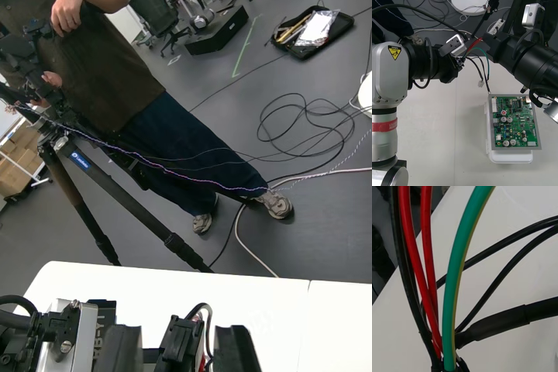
[INFO] depth at the surface at column 373, row 290: 1.174 m
[INFO] the surface at column 400, row 304 depth from viewpoint: 0.368 m
[INFO] nearer the camera, the surface at column 387, row 218 or the surface at column 469, row 228: The surface at column 469, row 228
[INFO] range to the surface at column 408, row 344: 0.335 m
[INFO] the surface at column 513, row 357 distance to camera: 0.318 m
[INFO] camera depth of the surface at column 519, row 365: 0.313 m
